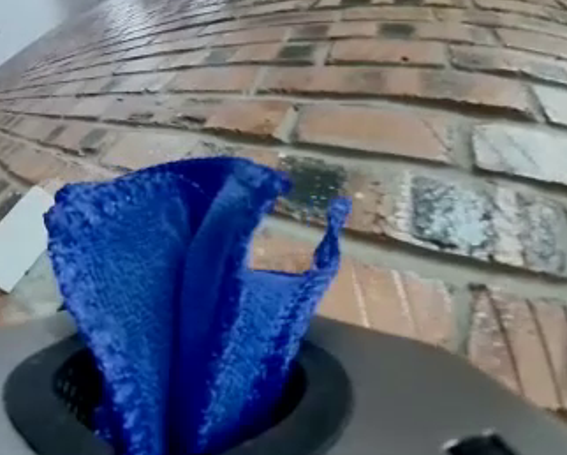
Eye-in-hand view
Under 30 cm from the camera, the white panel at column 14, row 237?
Yes.
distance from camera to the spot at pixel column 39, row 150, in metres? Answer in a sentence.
In this image, the depth of the spot at pixel column 39, row 150 is roughly 0.25 m.
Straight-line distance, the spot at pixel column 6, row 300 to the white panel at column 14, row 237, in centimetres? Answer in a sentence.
In the real scene, the spot at pixel column 6, row 300 and the white panel at column 14, row 237 are separated by 6 cm, point to point.
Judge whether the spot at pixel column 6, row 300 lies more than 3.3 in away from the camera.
Yes.
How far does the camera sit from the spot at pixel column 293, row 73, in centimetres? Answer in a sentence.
Seen from the camera, the spot at pixel column 293, row 73 lies at a depth of 24 cm.
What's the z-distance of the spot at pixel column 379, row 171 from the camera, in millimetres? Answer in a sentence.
The spot at pixel column 379, row 171 is at a depth of 165 mm.
